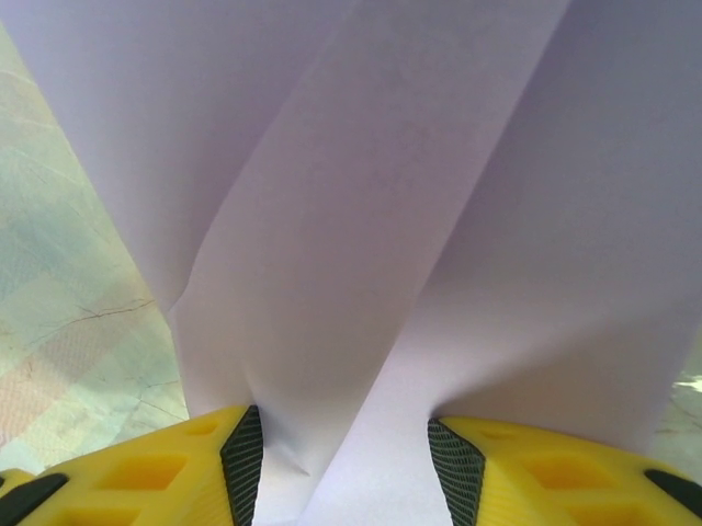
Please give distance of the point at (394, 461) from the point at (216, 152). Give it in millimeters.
75 mm
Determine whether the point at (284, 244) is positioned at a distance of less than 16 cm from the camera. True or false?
true
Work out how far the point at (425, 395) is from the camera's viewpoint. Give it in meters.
0.077 m
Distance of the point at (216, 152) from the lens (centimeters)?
6.1 cm
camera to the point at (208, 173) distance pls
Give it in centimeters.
6.4 cm
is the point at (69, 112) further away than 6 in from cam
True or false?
false
